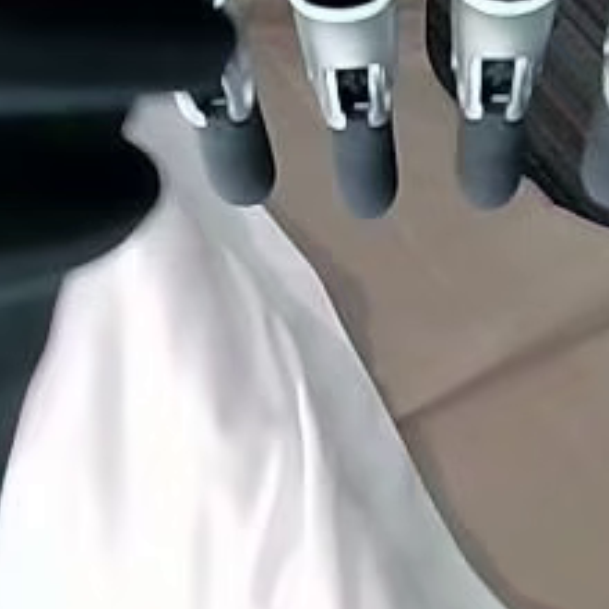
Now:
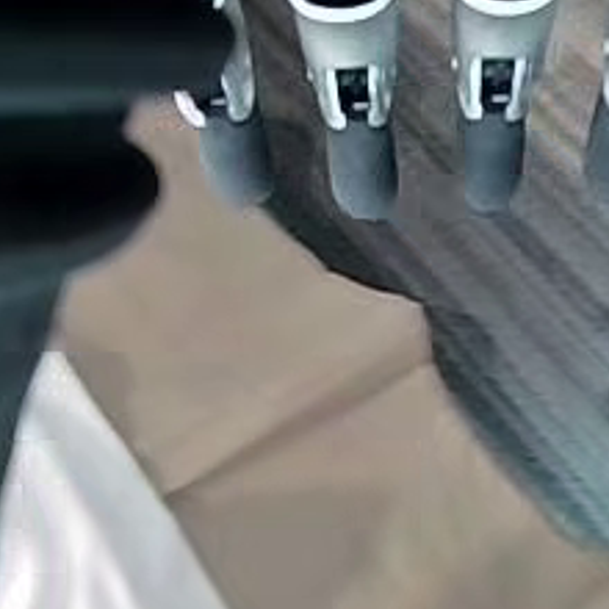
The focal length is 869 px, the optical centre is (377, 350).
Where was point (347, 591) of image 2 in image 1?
[568, 520]
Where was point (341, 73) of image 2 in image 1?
on the gripper
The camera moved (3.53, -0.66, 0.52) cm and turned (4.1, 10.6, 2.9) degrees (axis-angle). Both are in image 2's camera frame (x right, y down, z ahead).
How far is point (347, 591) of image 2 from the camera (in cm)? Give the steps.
Same point in image 1: (568, 520)
Lens distortion: small
With the camera's turn undone = (568, 520) rotated by (-4.1, -10.6, -2.9) degrees = (416, 575)
Disparity in x = 416 - 347 = 69 px
Pixels from centre = 416 - 377 = 39 px
Depth = (focal length · move right - pixels from centre · move ahead) / disparity = (869 · 3.53 - 39 · 0.52) / 69 = (3067.57 - 20.28) / 69 = 3047.29 / 69 = 44.2 cm
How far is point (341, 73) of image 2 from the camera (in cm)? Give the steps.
Same point in image 1: it moves with the camera, so can't triangulate
Depth by eye ≈ 14.7 cm
